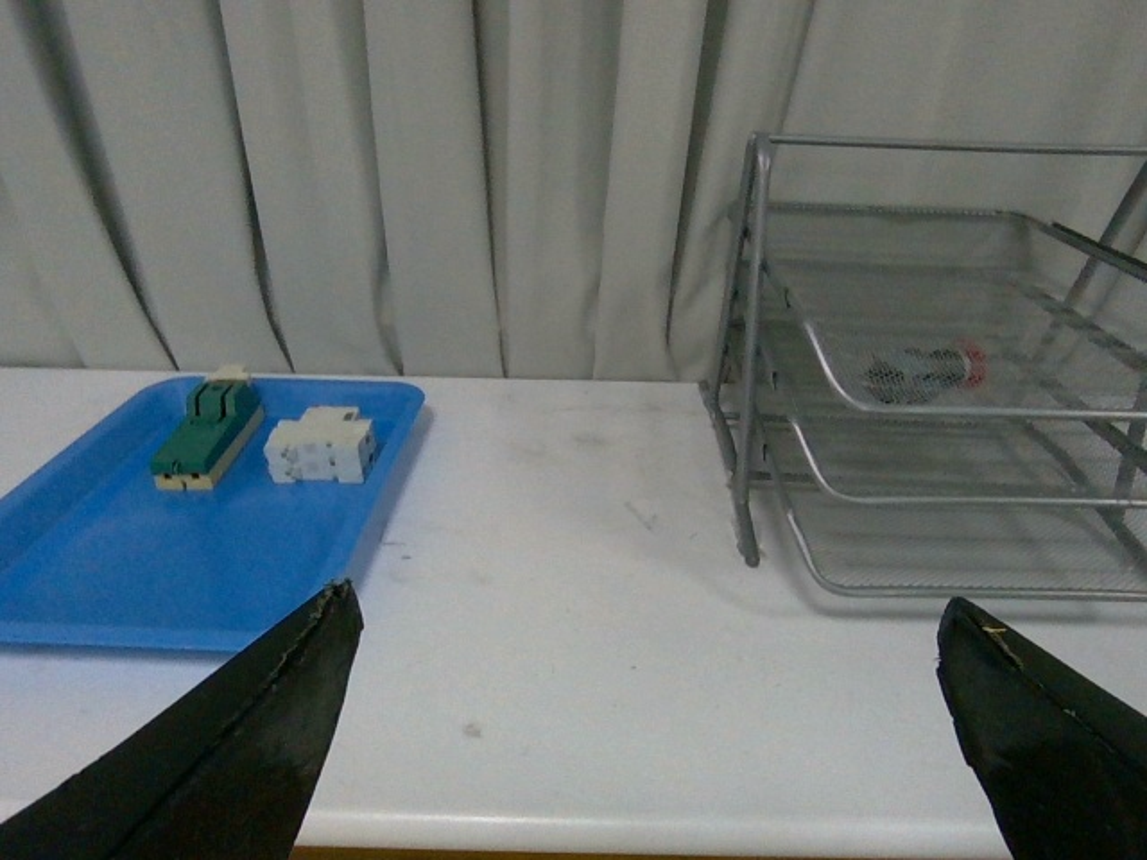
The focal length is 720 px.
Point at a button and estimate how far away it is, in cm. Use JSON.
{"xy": [927, 371], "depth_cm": 41.2}
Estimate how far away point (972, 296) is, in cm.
67.6
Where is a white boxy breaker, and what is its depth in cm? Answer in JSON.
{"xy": [318, 447], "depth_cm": 56.8}
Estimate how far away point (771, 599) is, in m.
0.478
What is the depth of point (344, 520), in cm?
54.1
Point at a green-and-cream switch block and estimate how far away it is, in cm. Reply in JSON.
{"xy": [203, 432], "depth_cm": 59.0}
